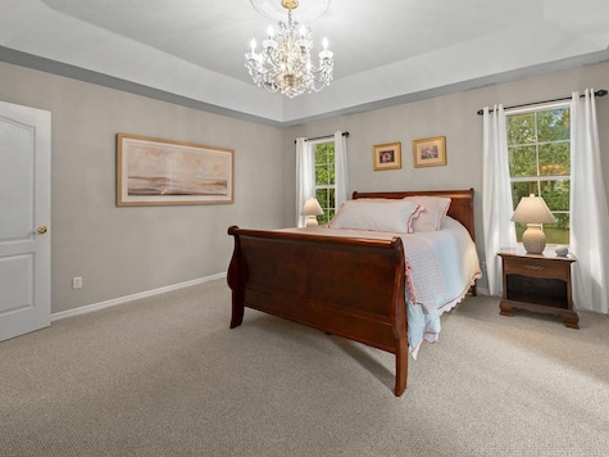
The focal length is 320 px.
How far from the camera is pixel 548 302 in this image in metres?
2.96

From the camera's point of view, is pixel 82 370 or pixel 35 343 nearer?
pixel 82 370

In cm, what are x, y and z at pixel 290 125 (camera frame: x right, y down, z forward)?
(-21, -176, 532)

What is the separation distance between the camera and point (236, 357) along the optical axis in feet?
7.93

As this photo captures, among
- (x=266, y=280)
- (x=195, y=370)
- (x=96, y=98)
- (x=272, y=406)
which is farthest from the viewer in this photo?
(x=96, y=98)

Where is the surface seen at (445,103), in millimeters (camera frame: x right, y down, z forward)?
(1768, -1559, 3755)

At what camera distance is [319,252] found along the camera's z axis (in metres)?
2.33

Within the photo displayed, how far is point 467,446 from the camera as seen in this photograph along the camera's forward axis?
1468mm

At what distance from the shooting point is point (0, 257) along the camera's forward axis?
2.85 m

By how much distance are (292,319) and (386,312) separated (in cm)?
83

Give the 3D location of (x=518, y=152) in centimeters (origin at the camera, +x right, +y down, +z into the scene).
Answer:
(243, -86, 338)

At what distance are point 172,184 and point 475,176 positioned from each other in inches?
148

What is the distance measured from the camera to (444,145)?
149 inches

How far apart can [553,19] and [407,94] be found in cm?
150

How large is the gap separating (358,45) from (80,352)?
3722mm

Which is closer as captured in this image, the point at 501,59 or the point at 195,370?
the point at 195,370

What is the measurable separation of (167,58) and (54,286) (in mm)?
2626

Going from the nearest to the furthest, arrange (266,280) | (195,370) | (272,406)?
(272,406) < (195,370) < (266,280)

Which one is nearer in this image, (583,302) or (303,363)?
(303,363)

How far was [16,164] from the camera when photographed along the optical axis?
2885mm

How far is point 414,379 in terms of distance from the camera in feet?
6.68

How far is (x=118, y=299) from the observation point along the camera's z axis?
3.77m

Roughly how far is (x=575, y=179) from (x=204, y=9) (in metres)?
3.75
